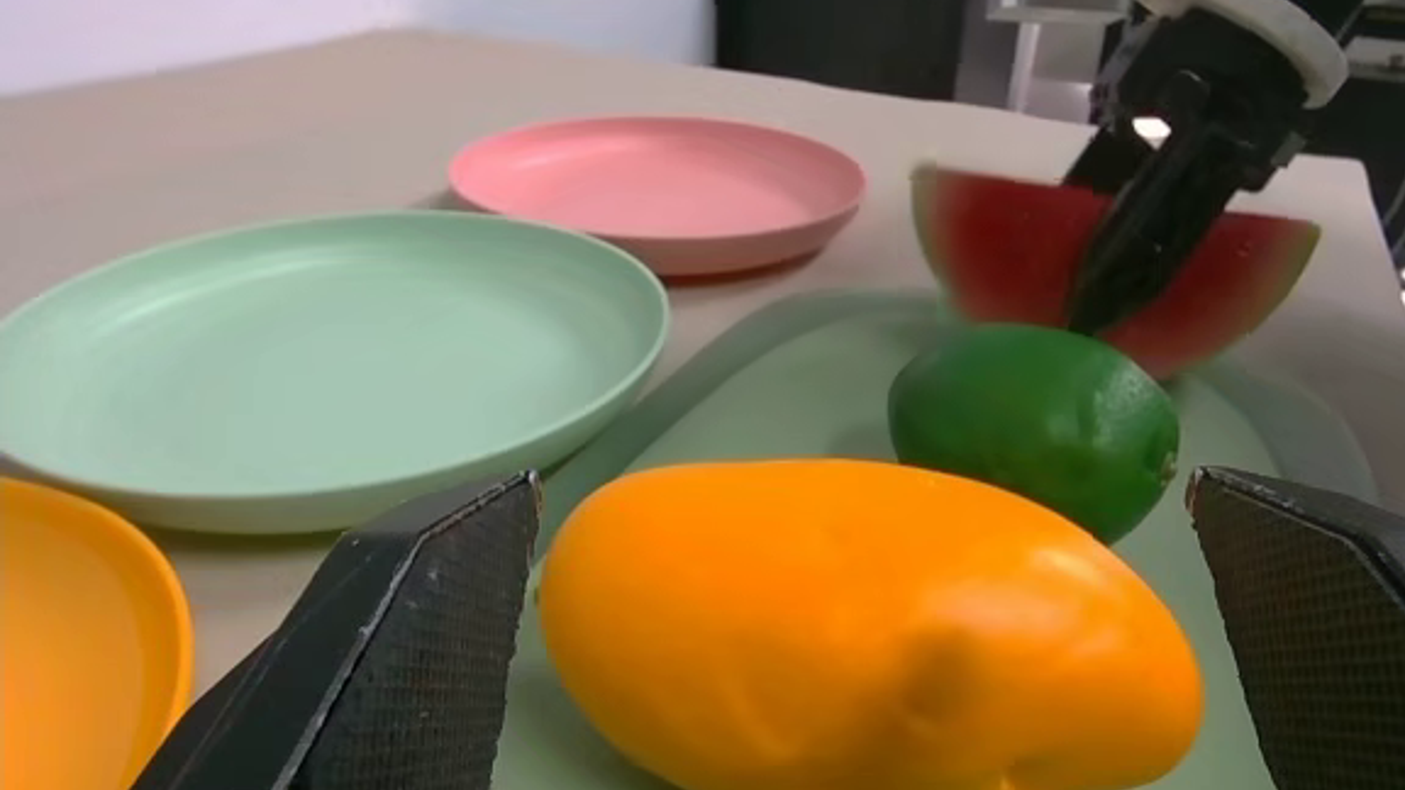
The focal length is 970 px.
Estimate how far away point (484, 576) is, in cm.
8.5
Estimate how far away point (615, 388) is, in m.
0.269
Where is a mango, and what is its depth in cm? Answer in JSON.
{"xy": [857, 649], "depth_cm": 13.9}
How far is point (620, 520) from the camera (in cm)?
15.9
